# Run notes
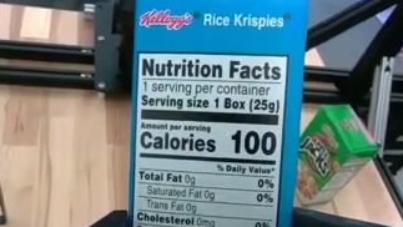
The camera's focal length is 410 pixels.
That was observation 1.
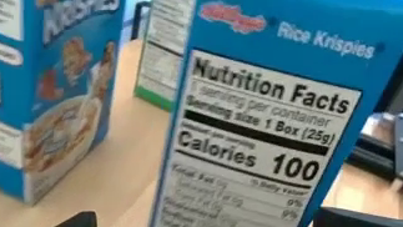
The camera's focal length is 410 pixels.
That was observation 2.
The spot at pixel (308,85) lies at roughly 88 millimetres from the camera.
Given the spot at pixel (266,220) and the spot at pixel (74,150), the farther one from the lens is the spot at pixel (74,150).
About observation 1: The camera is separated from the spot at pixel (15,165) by 469 millimetres.
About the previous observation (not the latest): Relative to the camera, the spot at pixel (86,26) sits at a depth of 681 millimetres.
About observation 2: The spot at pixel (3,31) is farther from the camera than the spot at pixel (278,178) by 34 millimetres.
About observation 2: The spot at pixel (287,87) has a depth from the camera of 88 millimetres.
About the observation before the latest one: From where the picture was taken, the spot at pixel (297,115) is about 99 millimetres away.
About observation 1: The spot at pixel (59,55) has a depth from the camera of 596 millimetres.
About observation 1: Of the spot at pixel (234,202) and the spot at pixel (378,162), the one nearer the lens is the spot at pixel (234,202).
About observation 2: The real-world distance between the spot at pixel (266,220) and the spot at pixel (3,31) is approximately 103 millimetres.
